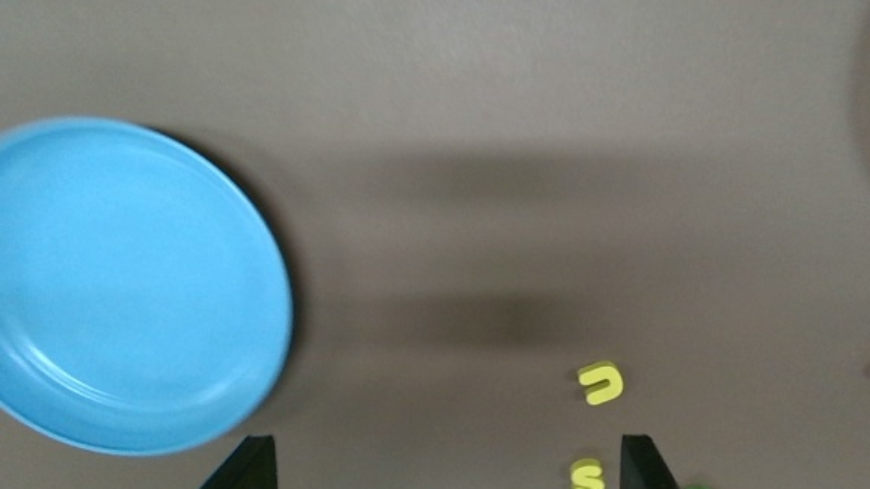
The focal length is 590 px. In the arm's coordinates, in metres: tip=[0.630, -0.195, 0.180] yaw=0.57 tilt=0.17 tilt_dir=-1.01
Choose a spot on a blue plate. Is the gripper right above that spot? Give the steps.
Blue plate: pixel (130, 289)
Going straight down, the gripper lands at: (469, 250)
Offset right in the image ≈ -0.202 m
Offset up in the image ≈ -0.019 m
Image right, in the arm's axes = (cos(yaw), sin(yaw)) = (cos(0.57), sin(0.57)) = (0.842, 0.540)
Image up, in the arm's axes = (-sin(yaw), cos(yaw)) = (-0.540, 0.842)
Move = offset right × image right + offset up × image up = -0.202 × (0.842, 0.540) + (-0.019) × (-0.540, 0.842) = (-0.160, -0.125) m
Target = tip + move = (0.630, -0.195) + (-0.160, -0.125) = (0.470, -0.320) m
Length of the move = √((-0.160)² + (-0.125)²) = 0.203 m
Lined up (within 0.02 m)? 0.203 ≥ 0.02, so no
